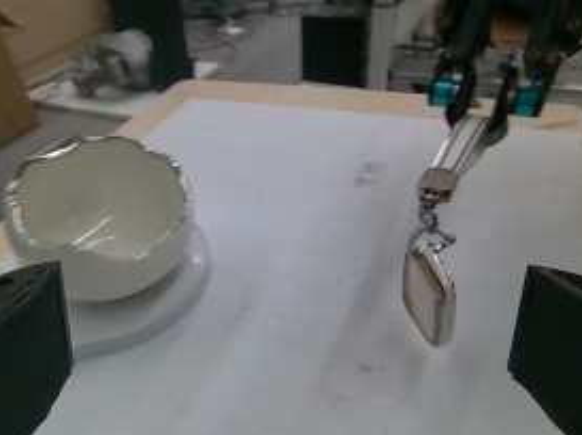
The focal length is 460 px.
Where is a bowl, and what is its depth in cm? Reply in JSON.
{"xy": [97, 192], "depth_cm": 37.9}
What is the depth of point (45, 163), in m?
0.333
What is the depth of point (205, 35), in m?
2.970
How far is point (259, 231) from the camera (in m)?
0.428
